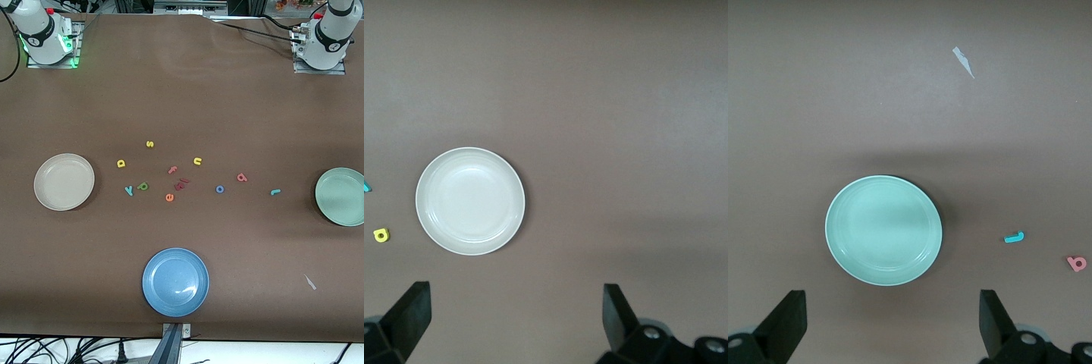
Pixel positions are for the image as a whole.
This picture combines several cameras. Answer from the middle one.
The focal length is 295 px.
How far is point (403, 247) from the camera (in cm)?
56.6
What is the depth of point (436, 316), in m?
0.581
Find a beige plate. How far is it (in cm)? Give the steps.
Pixel: (470, 201)
Edge pixels: (415, 201), (525, 201)
Apparent size = 525 − 415 = 110 px
True size ≈ 19.8 cm
Distance from the camera = focal length × true size / apparent size = 295 × 19.8 / 110 = 53.1 cm
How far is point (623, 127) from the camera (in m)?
0.534
